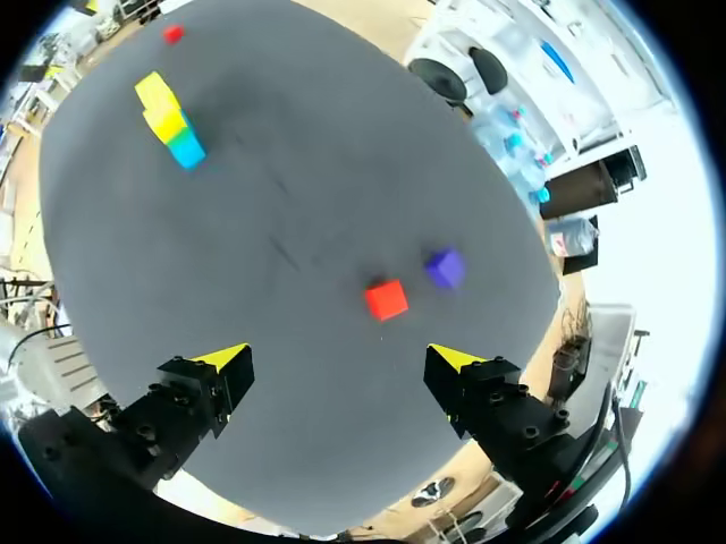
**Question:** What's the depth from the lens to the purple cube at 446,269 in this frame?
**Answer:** Approximately 24.3 centimeters

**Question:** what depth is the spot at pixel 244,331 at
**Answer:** Approximately 22.7 centimeters

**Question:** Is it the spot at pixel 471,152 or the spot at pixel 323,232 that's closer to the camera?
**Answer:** The spot at pixel 323,232

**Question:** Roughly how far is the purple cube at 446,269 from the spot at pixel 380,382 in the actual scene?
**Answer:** Approximately 14.9 centimeters

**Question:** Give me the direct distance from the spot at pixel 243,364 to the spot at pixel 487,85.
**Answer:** Approximately 115.3 centimeters

